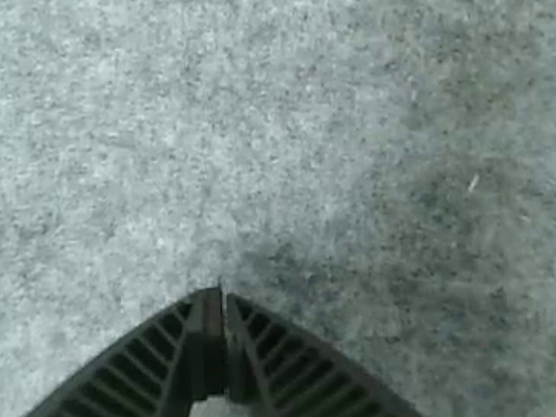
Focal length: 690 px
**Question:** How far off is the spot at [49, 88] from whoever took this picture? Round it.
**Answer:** 6 in.

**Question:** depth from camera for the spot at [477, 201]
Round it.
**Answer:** 6 in.

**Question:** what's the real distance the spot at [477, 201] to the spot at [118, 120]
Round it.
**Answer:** 3 in.

